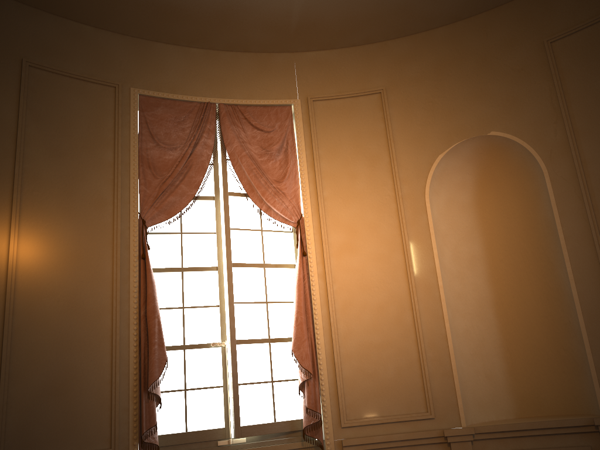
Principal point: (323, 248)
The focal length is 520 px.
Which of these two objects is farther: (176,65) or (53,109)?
(176,65)

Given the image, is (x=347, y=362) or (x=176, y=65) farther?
(x=176, y=65)

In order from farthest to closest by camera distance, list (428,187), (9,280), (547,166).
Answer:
(428,187)
(547,166)
(9,280)

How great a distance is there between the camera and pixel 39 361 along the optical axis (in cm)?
334

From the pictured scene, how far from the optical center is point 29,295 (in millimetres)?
3406

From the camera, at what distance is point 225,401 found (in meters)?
3.98

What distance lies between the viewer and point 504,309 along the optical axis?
4.35 m

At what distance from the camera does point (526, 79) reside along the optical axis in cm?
422

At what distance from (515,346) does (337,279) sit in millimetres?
1566

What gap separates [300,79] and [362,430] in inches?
120

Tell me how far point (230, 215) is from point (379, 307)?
56.9 inches

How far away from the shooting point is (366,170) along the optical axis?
14.6 ft

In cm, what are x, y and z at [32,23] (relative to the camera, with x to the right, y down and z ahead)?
(-220, -170, 392)

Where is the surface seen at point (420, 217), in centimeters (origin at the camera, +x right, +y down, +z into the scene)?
(80, -26, 427)

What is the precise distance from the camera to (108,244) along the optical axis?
379 cm

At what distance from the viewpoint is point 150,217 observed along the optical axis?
13.1 feet

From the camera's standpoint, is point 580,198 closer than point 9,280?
No

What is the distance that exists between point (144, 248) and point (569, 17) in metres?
3.78

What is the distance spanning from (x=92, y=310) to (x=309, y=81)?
2674 millimetres

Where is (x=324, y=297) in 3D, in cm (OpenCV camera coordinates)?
(1, 39, 416)

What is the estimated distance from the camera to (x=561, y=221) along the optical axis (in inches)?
153

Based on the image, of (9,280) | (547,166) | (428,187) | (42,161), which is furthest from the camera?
(428,187)

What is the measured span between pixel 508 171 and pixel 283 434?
2865 mm
